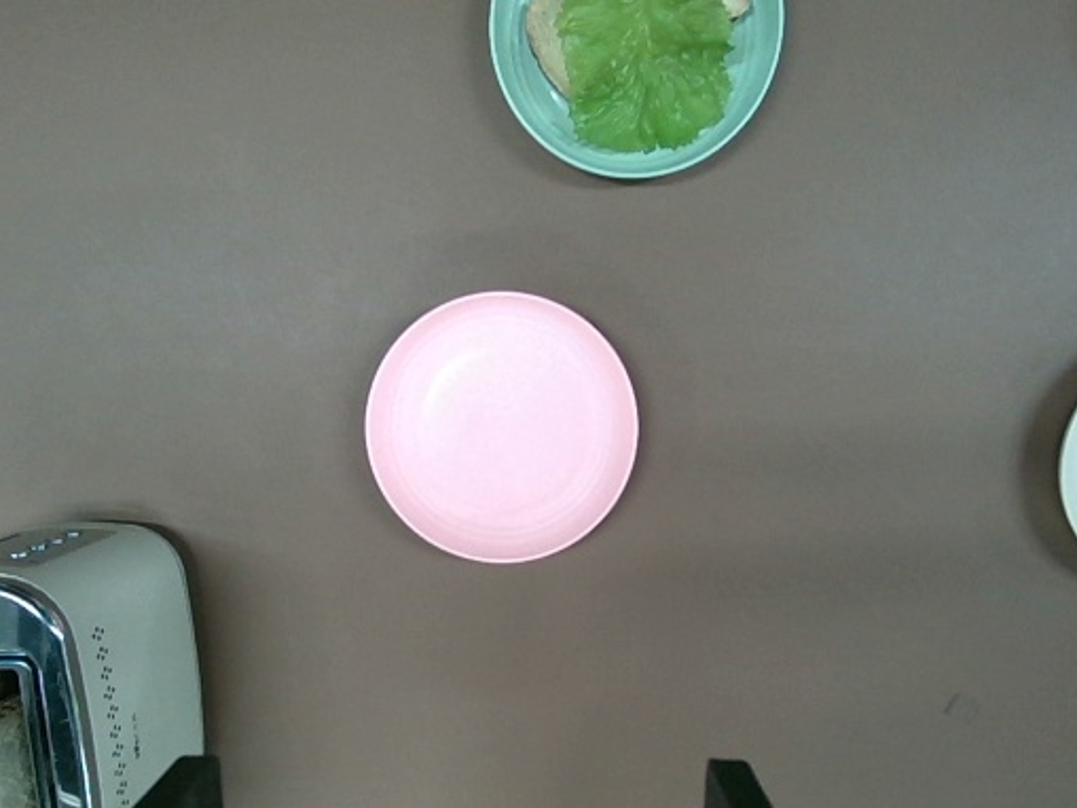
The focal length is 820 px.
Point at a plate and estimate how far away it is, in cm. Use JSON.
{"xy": [500, 405], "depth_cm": 61.8}
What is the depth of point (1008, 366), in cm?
60.5
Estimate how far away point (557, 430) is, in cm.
61.9
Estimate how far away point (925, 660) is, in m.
0.646
